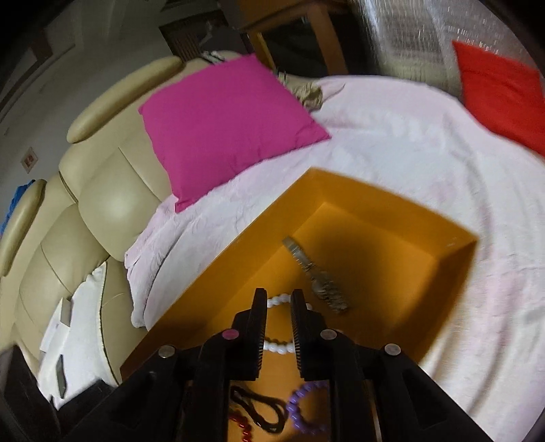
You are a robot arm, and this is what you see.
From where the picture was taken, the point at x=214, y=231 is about 34.4 centimetres away.
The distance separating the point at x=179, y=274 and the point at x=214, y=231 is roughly 9.4 centimetres.
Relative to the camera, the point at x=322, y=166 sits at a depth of 34.2 centimetres.
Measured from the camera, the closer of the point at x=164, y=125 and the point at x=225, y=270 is the point at x=225, y=270.
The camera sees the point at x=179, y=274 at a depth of 31.5 centimetres.
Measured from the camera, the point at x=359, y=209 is 22.4 centimetres away.
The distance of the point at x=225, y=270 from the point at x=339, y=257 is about 12.4 centimetres.
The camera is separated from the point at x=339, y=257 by 21.6 centimetres.
